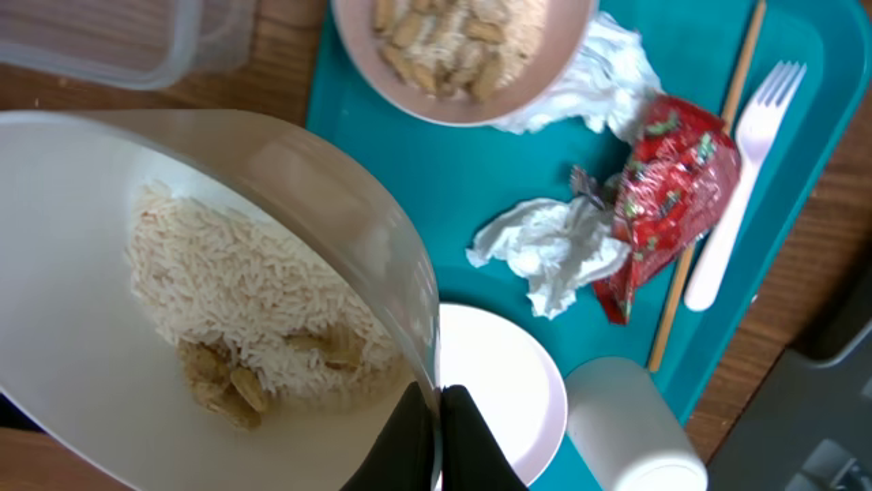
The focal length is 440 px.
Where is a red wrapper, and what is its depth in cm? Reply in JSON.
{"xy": [679, 177], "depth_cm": 22.5}
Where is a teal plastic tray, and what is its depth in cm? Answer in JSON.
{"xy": [455, 172], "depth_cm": 27.1}
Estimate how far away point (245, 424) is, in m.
0.132
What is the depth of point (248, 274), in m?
0.119
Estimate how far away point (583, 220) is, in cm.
26.9
